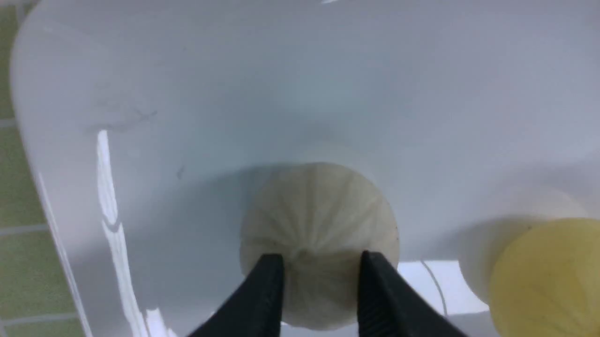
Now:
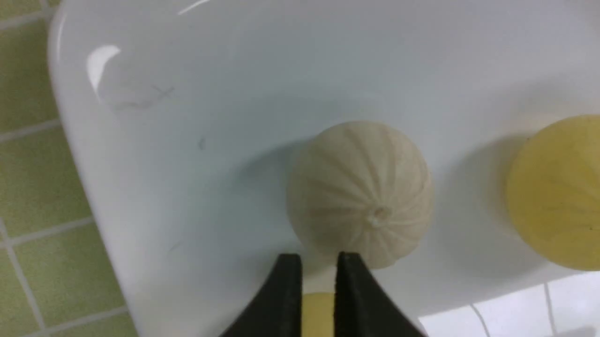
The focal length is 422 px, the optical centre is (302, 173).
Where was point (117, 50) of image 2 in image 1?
[94, 70]
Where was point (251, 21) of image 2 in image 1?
[255, 52]
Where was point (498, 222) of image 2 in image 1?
[476, 298]
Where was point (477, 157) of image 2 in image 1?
[471, 233]
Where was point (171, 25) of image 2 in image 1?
[160, 46]
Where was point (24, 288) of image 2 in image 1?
out of view
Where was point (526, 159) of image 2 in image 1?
[520, 255]
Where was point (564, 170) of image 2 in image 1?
[555, 285]
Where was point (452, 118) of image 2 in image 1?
[454, 190]
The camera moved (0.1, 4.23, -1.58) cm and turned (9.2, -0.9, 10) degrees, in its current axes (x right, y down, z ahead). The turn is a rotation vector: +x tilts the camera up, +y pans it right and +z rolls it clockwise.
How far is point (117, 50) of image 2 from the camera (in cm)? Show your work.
In image 1: (94, 70)
Lens distortion: small
Corrected for the turn = (94, 70) rotated by (-9.2, 0.9, -10) degrees = (97, 176)
Shift in y = 176 - 50 = 126 px
Pixels from centre = 176 - 173 = 3 px
Depth = (focal length × move down - pixels from centre × move ahead) / shift = (422 × 4.23 - 3 × (-1.58)) / 126 = (1785.06 - (-4.74)) / 126 = 1789.8 / 126 = 14.2 cm
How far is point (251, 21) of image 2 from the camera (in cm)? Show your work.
In image 1: (255, 52)
Lens distortion: small
Corrected for the turn = (255, 52) rotated by (-9.2, 0.9, -10) degrees = (249, 131)
Shift in y = 131 - 21 = 110 px
Pixels from centre = 131 - 173 = -42 px
Depth = (focal length × move down - pixels from centre × move ahead) / shift = (422 × 4.23 - (-42) × (-1.58)) / 110 = (1785.06 - 66.36) / 110 = 1718.7 / 110 = 15.6 cm
